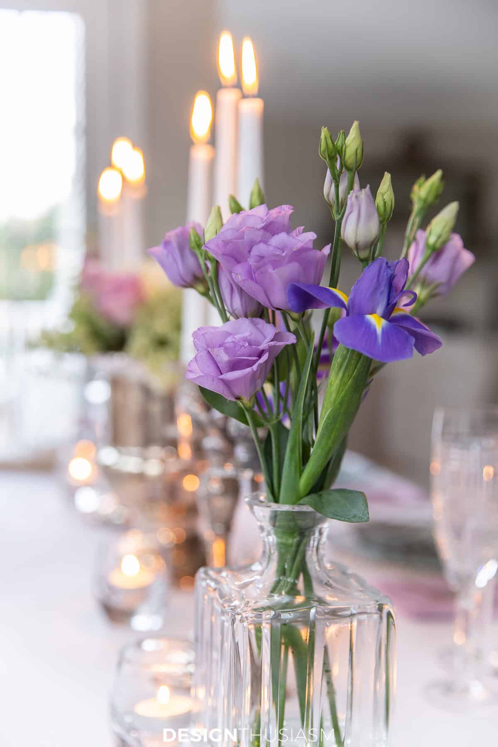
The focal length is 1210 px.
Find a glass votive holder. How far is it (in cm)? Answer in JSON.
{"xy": [133, 581], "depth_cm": 106.3}
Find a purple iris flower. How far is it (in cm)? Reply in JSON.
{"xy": [372, 312], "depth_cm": 63.2}
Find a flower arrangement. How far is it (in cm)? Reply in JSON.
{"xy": [287, 304], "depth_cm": 64.8}
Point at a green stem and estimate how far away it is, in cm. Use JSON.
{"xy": [259, 451], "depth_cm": 70.9}
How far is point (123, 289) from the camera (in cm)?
126.8
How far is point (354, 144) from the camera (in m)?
0.669
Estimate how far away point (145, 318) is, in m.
1.267
